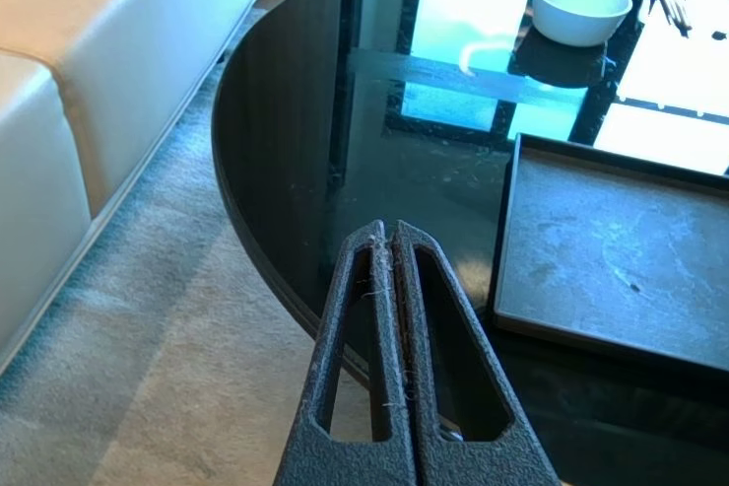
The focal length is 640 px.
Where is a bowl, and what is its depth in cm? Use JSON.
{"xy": [580, 6], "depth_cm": 85.1}
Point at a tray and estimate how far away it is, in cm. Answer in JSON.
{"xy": [720, 277], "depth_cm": 53.2}
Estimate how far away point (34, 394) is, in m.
0.923
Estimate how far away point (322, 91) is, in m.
0.696
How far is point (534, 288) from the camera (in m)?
0.510
